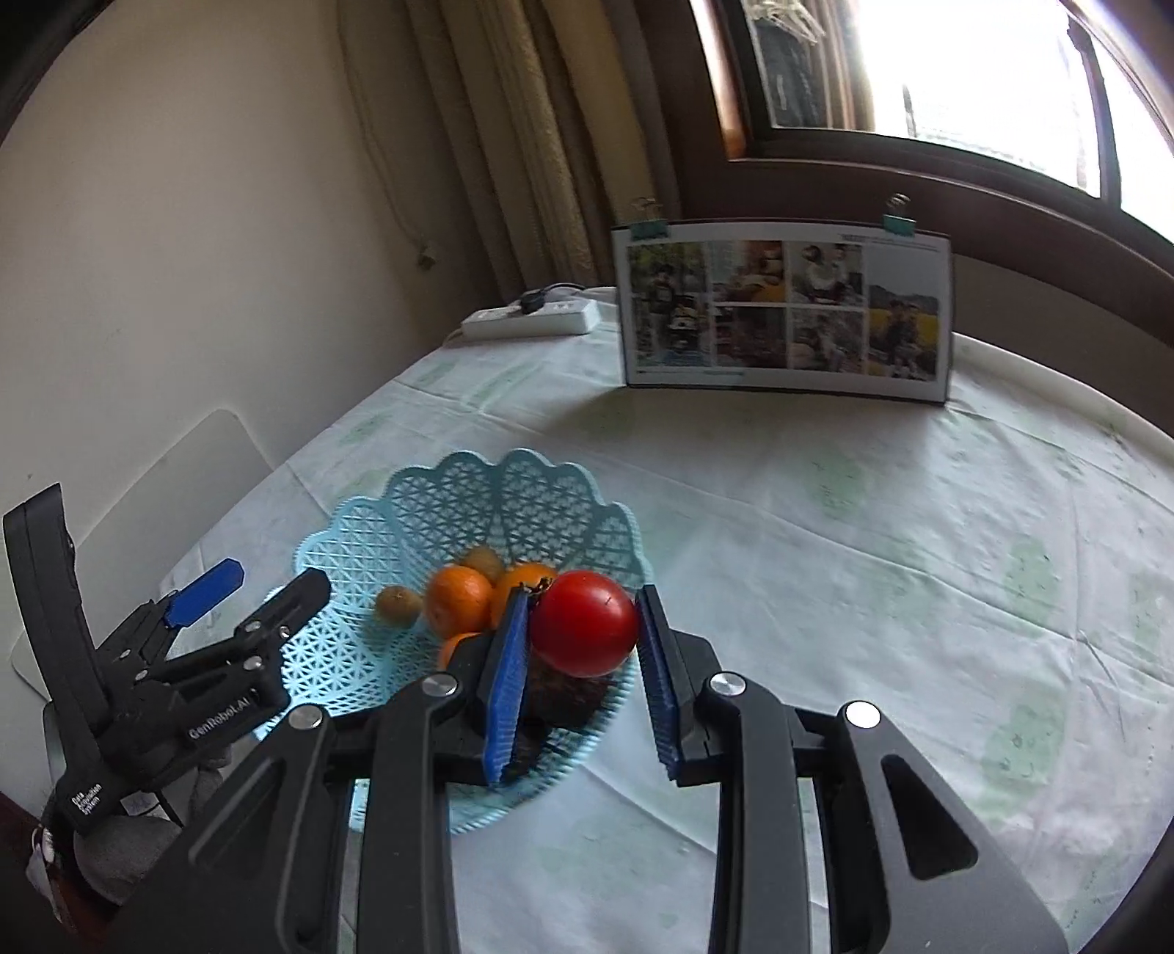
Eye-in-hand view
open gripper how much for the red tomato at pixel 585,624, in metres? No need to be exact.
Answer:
0.03 m
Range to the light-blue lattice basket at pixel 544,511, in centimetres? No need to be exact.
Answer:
26 cm
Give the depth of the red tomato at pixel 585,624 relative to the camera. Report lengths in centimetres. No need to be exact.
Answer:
11 cm
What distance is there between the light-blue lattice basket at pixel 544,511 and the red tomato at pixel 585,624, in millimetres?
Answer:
153 mm
